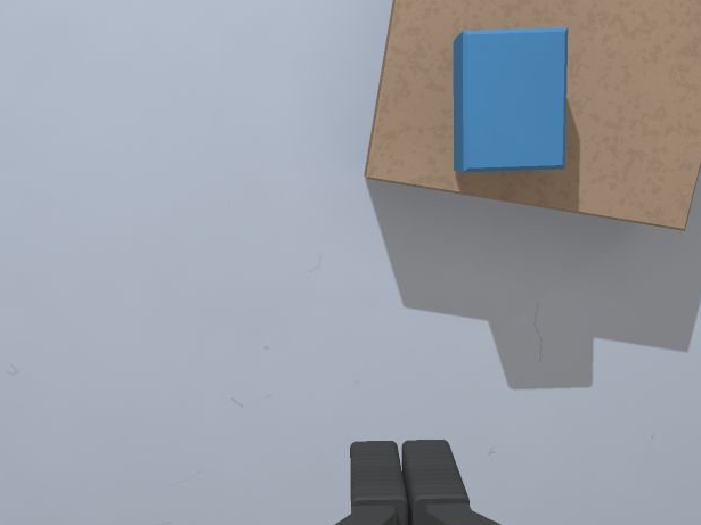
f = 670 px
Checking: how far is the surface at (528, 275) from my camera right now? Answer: 290 millimetres
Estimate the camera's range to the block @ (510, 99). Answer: 221 millimetres
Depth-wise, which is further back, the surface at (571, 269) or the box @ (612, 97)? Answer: the surface at (571, 269)
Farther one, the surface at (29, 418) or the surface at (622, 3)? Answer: the surface at (29, 418)
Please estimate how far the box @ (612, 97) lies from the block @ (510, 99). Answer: 49 millimetres
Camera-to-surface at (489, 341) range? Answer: 295 millimetres
